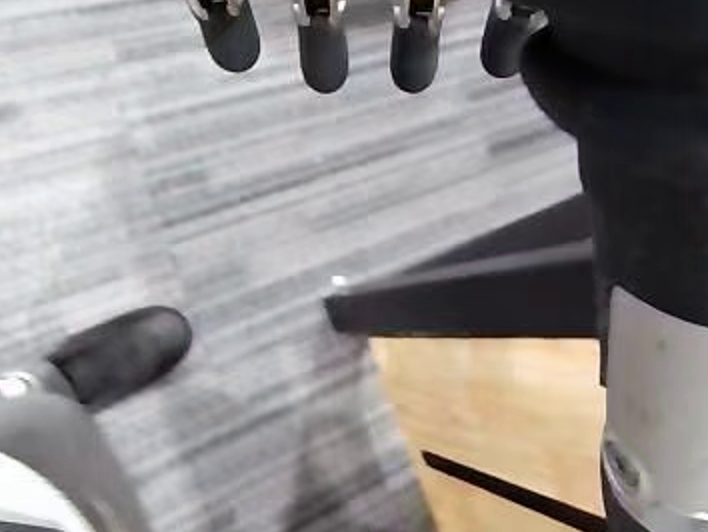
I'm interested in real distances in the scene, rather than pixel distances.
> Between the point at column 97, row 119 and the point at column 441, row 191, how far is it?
About 39.3 cm
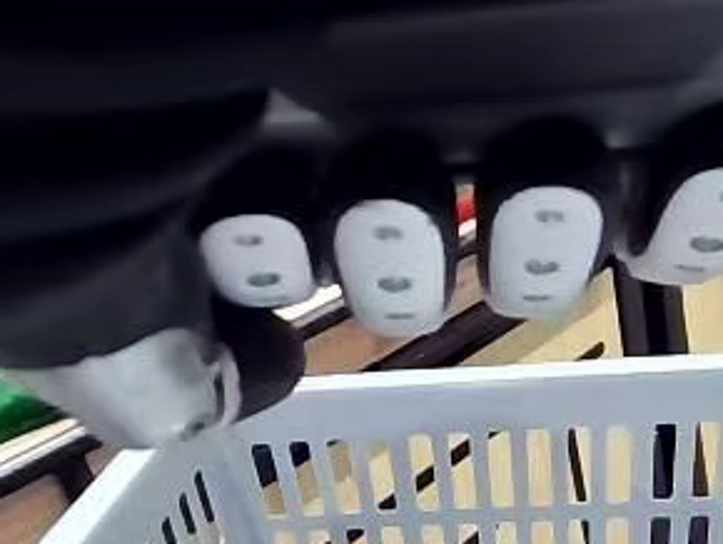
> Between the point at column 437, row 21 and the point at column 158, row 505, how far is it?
About 21.4 cm
